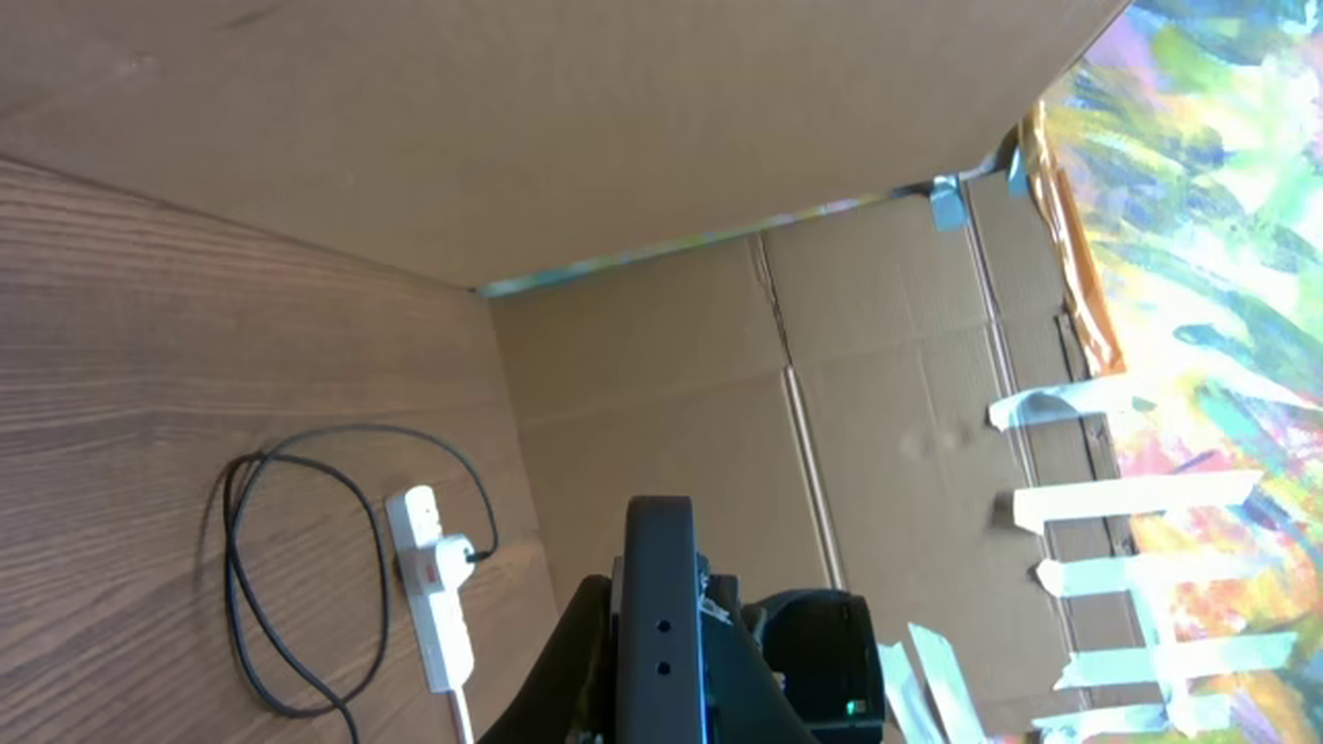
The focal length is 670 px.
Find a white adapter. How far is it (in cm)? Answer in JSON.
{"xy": [435, 554], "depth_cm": 65.4}
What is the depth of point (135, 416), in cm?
42.6
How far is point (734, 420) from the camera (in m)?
1.023
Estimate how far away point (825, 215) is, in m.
1.005
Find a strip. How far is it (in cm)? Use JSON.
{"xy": [1146, 494], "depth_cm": 94.4}
